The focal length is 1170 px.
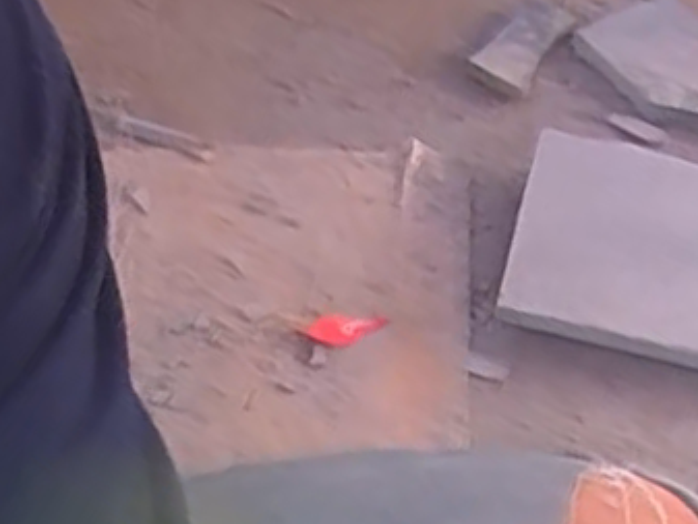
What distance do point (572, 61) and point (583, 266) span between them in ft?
0.90

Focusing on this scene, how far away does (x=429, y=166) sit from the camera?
1.04 m

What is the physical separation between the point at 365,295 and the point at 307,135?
0.19 m

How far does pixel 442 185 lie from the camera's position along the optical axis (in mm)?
1036

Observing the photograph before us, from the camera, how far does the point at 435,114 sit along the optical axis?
1.09 meters

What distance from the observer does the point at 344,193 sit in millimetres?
1025

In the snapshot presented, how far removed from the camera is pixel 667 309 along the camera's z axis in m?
0.92

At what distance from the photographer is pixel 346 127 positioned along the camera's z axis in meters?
1.08

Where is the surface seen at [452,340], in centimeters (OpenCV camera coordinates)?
(8.3, 6.3, 94.0)

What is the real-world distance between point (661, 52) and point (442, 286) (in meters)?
0.34

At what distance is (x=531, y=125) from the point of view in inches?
42.55

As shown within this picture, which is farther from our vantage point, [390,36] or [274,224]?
[390,36]

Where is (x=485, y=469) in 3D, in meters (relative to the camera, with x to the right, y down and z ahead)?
(0.043, 0.065, 0.367)

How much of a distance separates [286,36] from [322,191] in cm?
21.7

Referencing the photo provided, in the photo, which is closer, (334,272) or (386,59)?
(334,272)

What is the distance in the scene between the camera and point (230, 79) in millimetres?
1133

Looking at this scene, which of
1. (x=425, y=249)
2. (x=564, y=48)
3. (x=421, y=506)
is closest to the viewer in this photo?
(x=421, y=506)

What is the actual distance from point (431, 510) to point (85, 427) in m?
0.12

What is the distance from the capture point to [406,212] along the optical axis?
1.02m

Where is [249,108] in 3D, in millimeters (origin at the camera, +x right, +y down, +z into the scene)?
(-93, -143, 1116)

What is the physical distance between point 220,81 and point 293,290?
0.27 meters

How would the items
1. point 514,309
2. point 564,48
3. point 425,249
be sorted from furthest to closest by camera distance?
1. point 564,48
2. point 425,249
3. point 514,309
